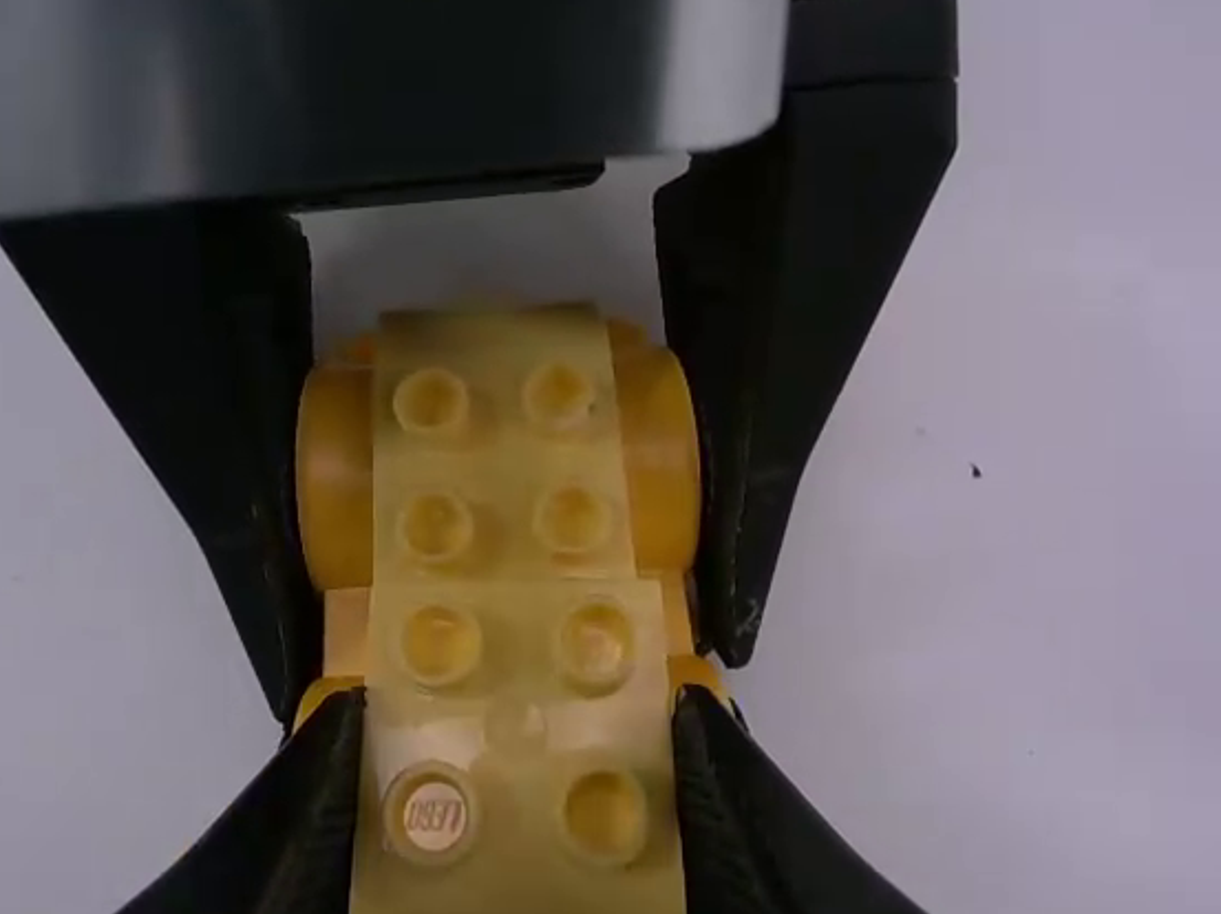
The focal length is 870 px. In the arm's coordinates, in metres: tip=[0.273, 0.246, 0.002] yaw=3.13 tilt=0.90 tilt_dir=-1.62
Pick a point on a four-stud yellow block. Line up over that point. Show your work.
Four-stud yellow block: pixel (517, 749)
Spot straight below the gripper: (523, 740)
Error right in the picture ≈ -0.001 m
Error up in the picture ≈ -0.002 m
Picture right, in the arm's axes = (cos(yaw), sin(yaw)) = (cos(3.13), sin(3.13)) = (-1.000, 0.012)
Picture up, in the arm's axes = (-sin(yaw), cos(yaw)) = (-0.012, -1.000)
Move = error right × picture right + error up × picture up = -0.001 × (-1.000, 0.012) + (-0.002) × (-0.012, -1.000) = (0.001, 0.002) m
New position = tip + move = (0.273, 0.246) + (0.001, 0.002) = (0.274, 0.248) m
Length of the move = √(0.001² + 0.002²) = 0.002 m
Lined up before the move (within 0.02 m)? 0.002 < 0.02, so yes
